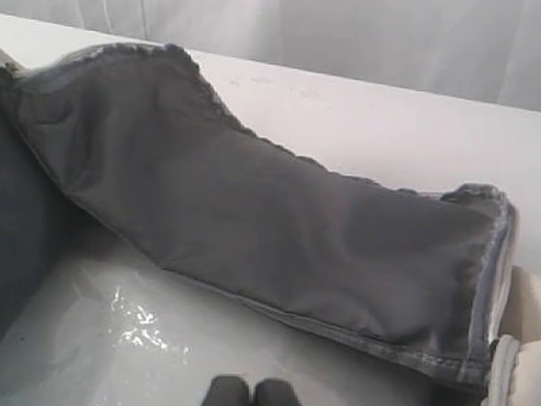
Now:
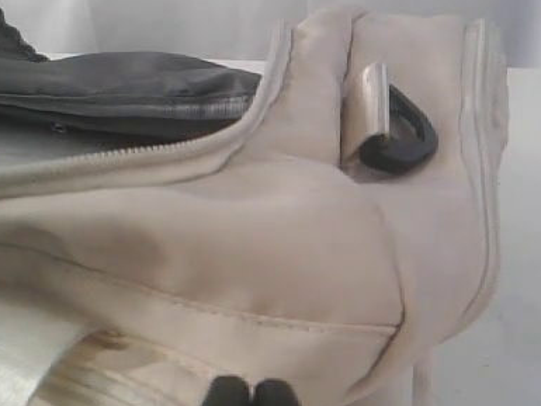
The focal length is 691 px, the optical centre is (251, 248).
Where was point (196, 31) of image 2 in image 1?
[387, 36]
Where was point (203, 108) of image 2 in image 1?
[395, 354]
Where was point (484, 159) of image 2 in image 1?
out of view
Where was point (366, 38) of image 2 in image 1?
out of view
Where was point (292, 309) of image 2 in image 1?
out of view
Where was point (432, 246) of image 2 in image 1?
out of view
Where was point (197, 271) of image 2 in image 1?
out of view
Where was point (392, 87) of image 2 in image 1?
out of view
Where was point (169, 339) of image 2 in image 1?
out of view
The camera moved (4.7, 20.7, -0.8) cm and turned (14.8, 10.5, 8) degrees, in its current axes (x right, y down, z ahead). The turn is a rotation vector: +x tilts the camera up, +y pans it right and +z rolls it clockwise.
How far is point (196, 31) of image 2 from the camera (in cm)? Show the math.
Same point in image 1: (387, 36)
Lens distortion: small
With the camera's turn undone = (387, 36) rotated by (-14.8, -10.5, -8) degrees = (238, 215)
Parallax in y = 215 - 31 = 184 px
Pixels from centre = 215 - 248 = -33 px
Depth = (focal length · move down - pixels from centre · move ahead) / parallax = (691 · 20.7 - (-33) · (-0.8)) / 184 = (14303.7 - 26.4) / 184 = 14277.3 / 184 = 77.6 cm
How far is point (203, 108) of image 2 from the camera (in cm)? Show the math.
Same point in image 1: (395, 354)
Lens distortion: small
With the camera's turn undone = (395, 354) rotated by (-14.8, -10.5, -8) degrees = (299, 530)
Parallax in y = 530 - 108 = 422 px
Pixels from centre = 530 - 248 = 282 px
Depth = (focal length · move down - pixels from centre · move ahead) / parallax = (691 · 20.7 - 282 · (-0.8)) / 422 = (14303.7 - (-225.6)) / 422 = 14529.3 / 422 = 34.4 cm
